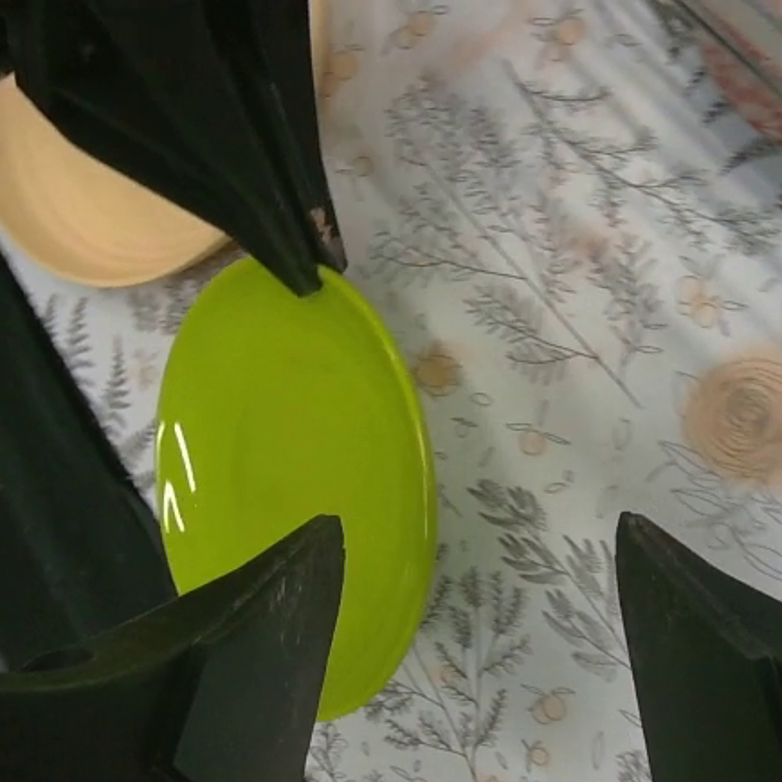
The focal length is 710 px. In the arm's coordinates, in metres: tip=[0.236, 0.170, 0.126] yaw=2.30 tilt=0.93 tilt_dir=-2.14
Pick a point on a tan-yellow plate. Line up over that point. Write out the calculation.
Tan-yellow plate: pixel (81, 220)
Where the gripper would land: (591, 495)
Offset right in the picture ~ -0.236 m
Offset up in the picture ~ 0.122 m
Picture right, in the arm's axes = (cos(yaw), sin(yaw)) = (cos(2.30), sin(2.30)) = (-0.666, 0.746)
Picture up, in the arm's axes = (-sin(yaw), cos(yaw)) = (-0.746, -0.666)
Move = offset right * picture right + offset up * picture up = -0.236 * (-0.666, 0.746) + 0.122 * (-0.746, -0.666) = (0.066, -0.257) m
New position = tip + move = (0.236, 0.170) + (0.066, -0.257) = (0.302, -0.087) m
Distance to move = sqrt(0.066**2 + (-0.257)**2) = 0.265 m
Lined up to begin with (within 0.02 m)? 0.265 >= 0.02, so no
